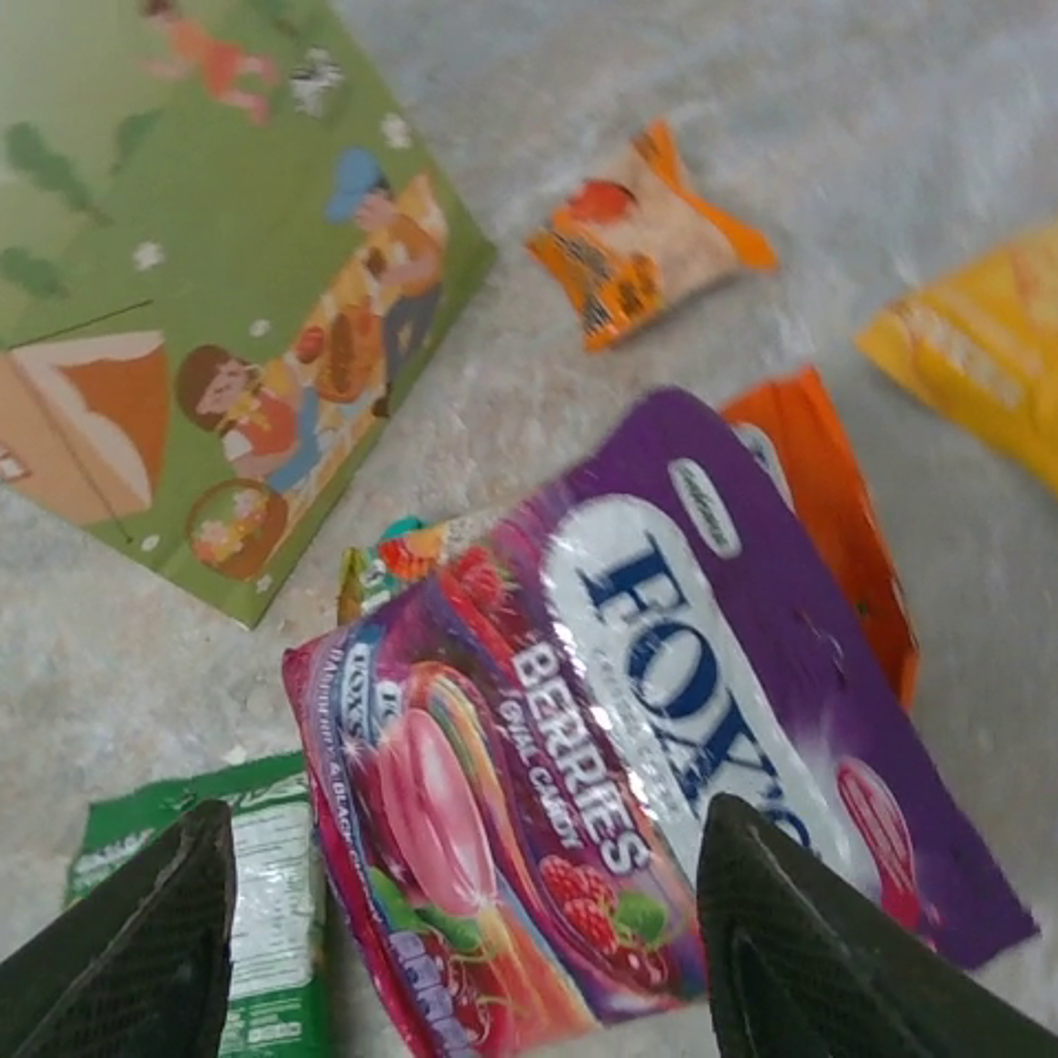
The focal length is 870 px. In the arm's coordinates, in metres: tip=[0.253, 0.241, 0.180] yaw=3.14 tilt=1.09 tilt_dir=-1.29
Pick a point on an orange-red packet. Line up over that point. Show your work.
Orange-red packet: at (821, 505)
Spot straight below the gripper: (779, 974)
Error right in the image ~ 0.041 m
Error up in the image ~ 0.098 m
Image right, in the arm's axes = (cos(yaw), sin(yaw)) = (cos(3.14), sin(3.14)) = (-1.000, 0.002)
Image up, in the arm's axes = (-sin(yaw), cos(yaw)) = (-0.002, -1.000)
Move = error right * image right + error up * image up = 0.041 * (-1.000, 0.002) + 0.098 * (-0.002, -1.000) = (-0.041, -0.098) m
New position = tip + move = (0.253, 0.241) + (-0.041, -0.098) = (0.212, 0.143) m
Distance to move = sqrt((-0.041)**2 + (-0.098)**2) = 0.106 m
Lined up before moving (within 0.02 m)? 0.106 >= 0.02, so no
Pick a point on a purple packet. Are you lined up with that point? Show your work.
Purple packet: at (664, 728)
Spot straight below the gripper: (779, 974)
Error right in the image ~ 0.000 m
Error up in the image ~ 0.041 m
Image right, in the arm's axes = (cos(yaw), sin(yaw)) = (cos(3.14), sin(3.14)) = (-1.000, 0.002)
Image up, in the arm's axes = (-sin(yaw), cos(yaw)) = (-0.002, -1.000)
Move = error right * image right + error up * image up = 0.000 * (-1.000, 0.002) + 0.041 * (-0.002, -1.000) = (0.000, -0.041) m
New position = tip + move = (0.253, 0.241) + (0.000, -0.041) = (0.253, 0.200) m
Distance to move = sqrt(0.000**2 + (-0.041)**2) = 0.041 m
Lined up (within 0.02 m)? 0.041 >= 0.02, so no
